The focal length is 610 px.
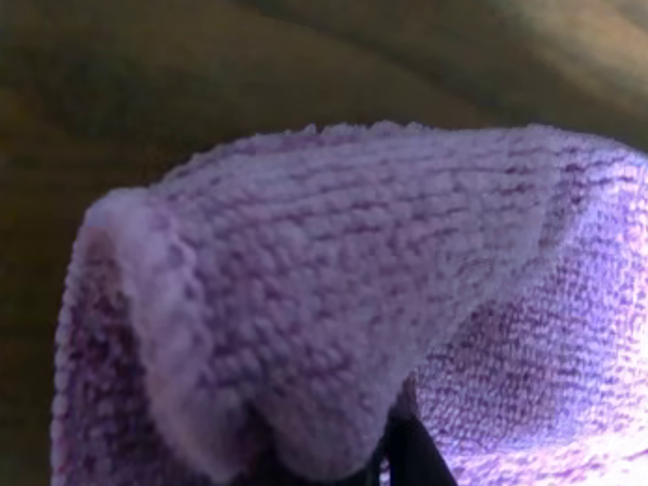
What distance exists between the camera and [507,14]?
0.100 m

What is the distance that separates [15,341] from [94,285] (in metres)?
0.012

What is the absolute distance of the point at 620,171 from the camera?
10.8 cm

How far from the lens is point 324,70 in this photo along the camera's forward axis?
8.7 centimetres

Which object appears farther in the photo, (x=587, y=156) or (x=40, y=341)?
(x=587, y=156)

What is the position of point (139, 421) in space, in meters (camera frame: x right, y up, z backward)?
(-0.024, -0.023, -0.081)

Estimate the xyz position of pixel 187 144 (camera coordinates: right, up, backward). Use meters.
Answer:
(-0.018, 0.013, -0.081)

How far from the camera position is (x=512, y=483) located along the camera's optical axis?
11.8cm

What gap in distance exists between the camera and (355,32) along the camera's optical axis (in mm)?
88

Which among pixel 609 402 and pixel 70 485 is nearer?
pixel 70 485

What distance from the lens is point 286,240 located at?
8.0 centimetres

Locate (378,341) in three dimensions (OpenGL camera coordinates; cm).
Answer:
(0.8, -1.4, -8.5)

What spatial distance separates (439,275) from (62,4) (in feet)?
0.198

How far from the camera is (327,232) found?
0.271ft

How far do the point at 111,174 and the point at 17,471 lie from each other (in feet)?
0.129

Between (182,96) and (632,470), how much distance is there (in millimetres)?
123

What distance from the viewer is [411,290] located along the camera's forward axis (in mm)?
88

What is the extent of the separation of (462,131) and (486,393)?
0.046 meters

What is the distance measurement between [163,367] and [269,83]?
0.131 feet

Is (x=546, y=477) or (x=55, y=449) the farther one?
(x=546, y=477)

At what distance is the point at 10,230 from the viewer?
74mm
